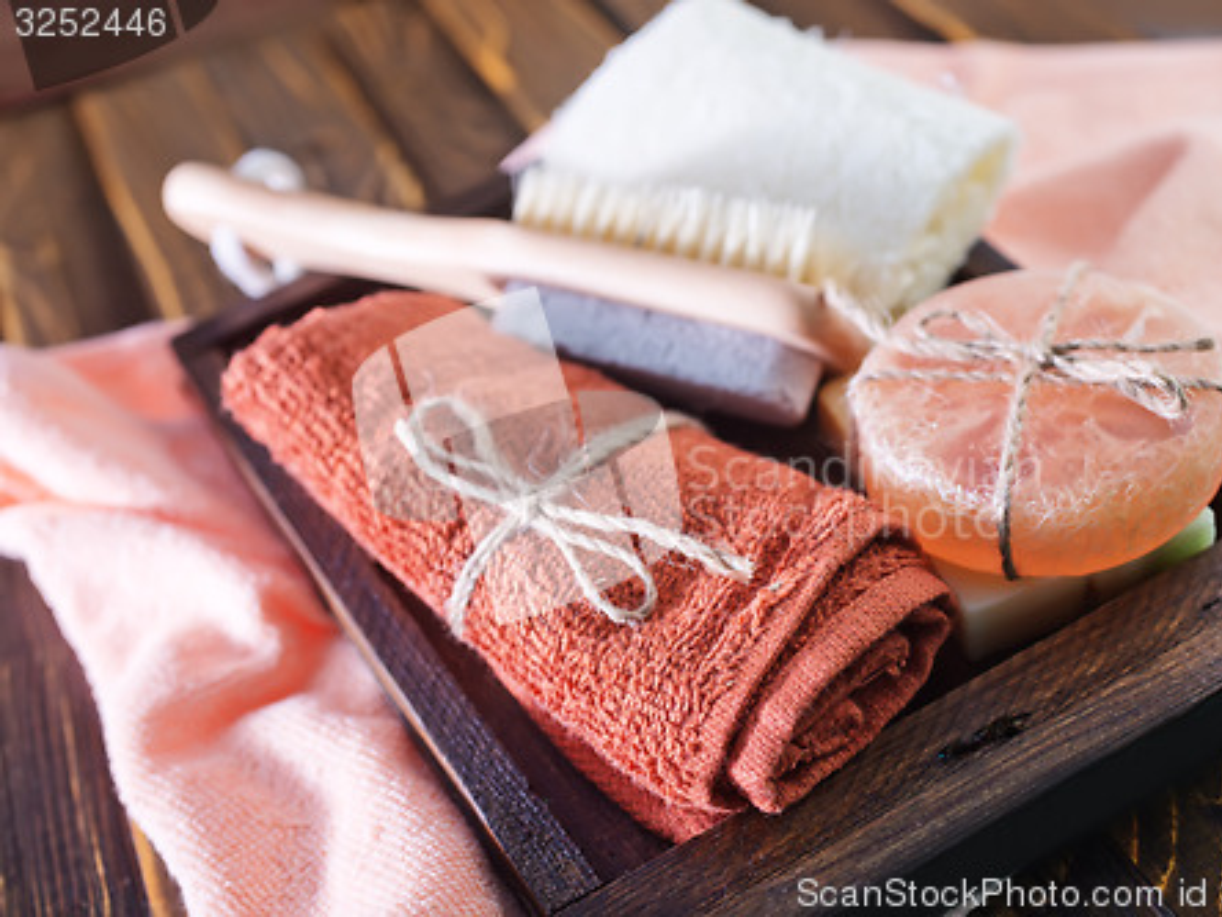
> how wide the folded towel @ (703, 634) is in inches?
About 2.4 inches.
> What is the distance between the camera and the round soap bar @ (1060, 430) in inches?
About 14.1 inches.
